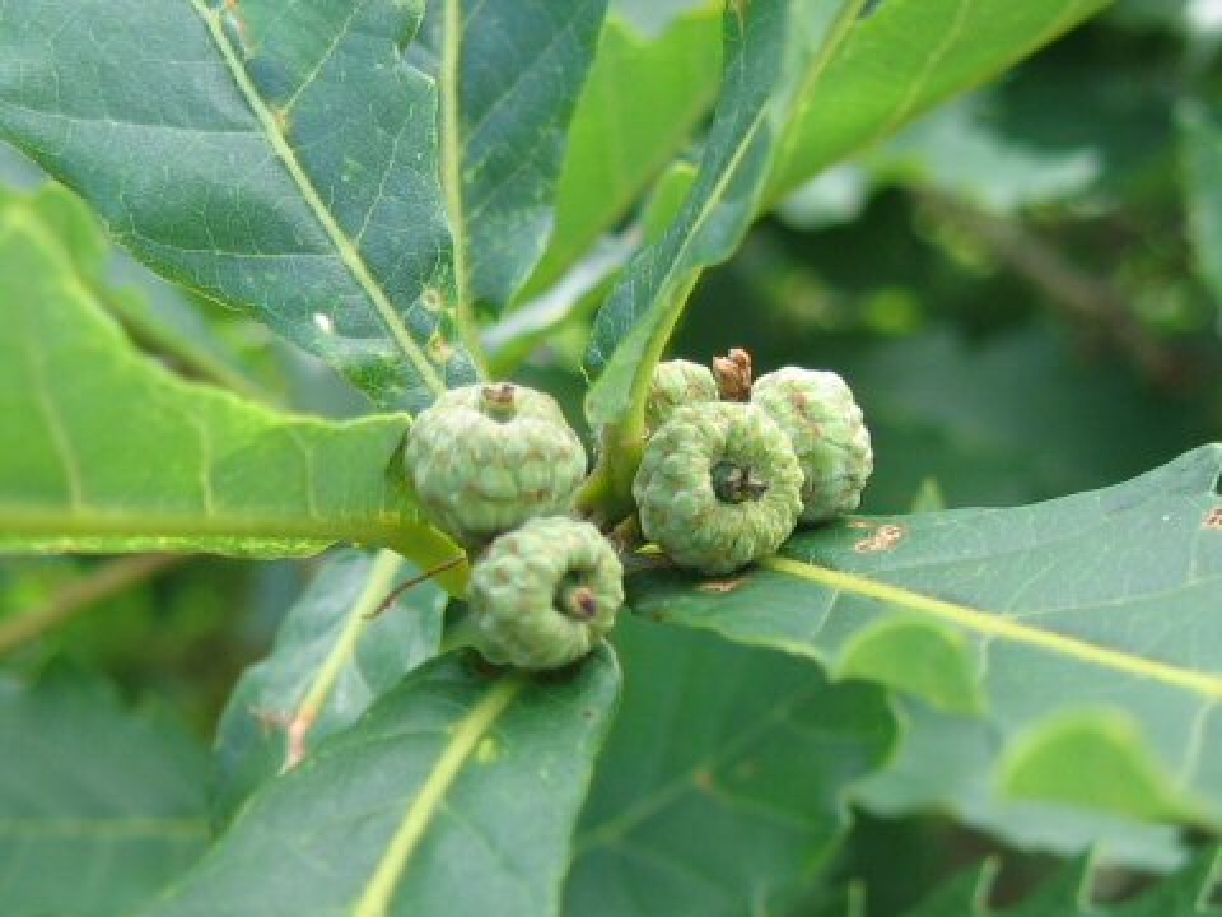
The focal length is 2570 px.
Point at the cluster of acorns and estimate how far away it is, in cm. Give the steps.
Pixel: (681, 490)
Edges: (451, 536), (864, 429)
Size in the image = √((864 − 451)² + (536 − 429)²) = 427 px
True size ≈ 2.9 cm
Depth = focal length × true size ÷ size in the image = 2570 × 2.9 ÷ 427 = 17.5 cm
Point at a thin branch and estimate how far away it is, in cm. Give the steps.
Pixel: (1060, 281)
Edges: (925, 192), (1179, 370)
Size in the image = √((1179 − 925)² + (370 − 192)²) = 310 px
True size ≈ 4.2 cm
Depth = focal length × true size ÷ size in the image = 2570 × 4.2 ÷ 310 = 34.8 cm
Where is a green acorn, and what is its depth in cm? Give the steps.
Pixel: (492, 459)
Edges: (408, 472), (581, 447)
Size in the image = √((581 − 408)² + (472 − 447)²) = 175 px
True size ≈ 1.2 cm
Depth = focal length × true size ÷ size in the image = 2570 × 1.2 ÷ 175 = 17.6 cm
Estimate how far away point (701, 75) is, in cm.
25.0
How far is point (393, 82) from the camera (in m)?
0.188
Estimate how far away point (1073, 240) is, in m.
0.379
